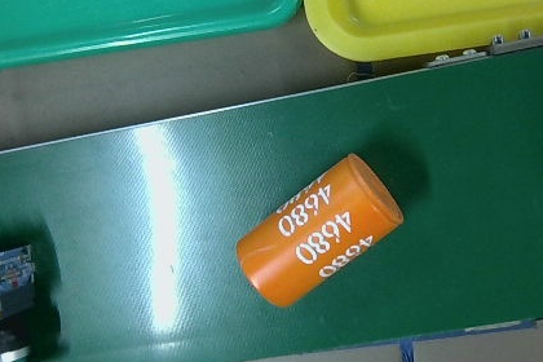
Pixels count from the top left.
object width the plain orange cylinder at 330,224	4.5 cm.
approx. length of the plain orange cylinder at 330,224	8.6 cm.
